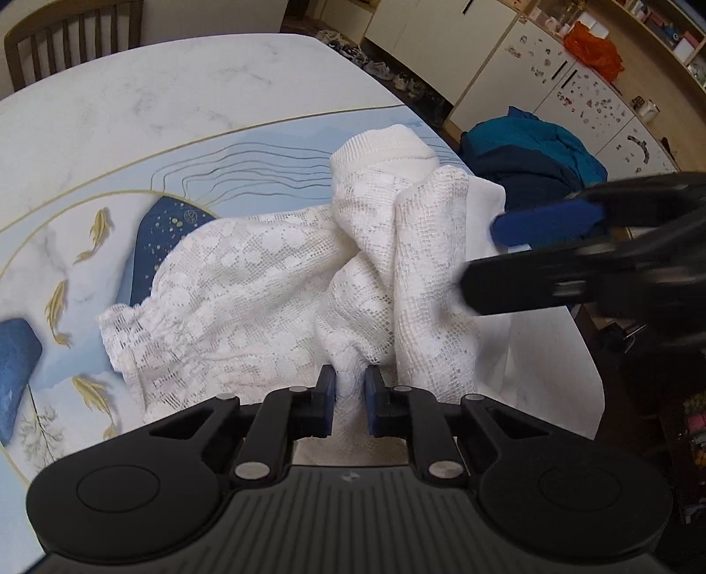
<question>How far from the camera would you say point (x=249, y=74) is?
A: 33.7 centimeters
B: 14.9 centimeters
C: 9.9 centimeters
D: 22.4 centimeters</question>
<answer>A</answer>
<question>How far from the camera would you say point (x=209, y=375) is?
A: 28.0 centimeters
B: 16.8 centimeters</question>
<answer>B</answer>
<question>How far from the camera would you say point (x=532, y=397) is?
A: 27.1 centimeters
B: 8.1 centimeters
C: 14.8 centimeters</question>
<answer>A</answer>
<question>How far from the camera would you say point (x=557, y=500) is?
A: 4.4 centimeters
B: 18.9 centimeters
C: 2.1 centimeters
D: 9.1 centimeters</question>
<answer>A</answer>
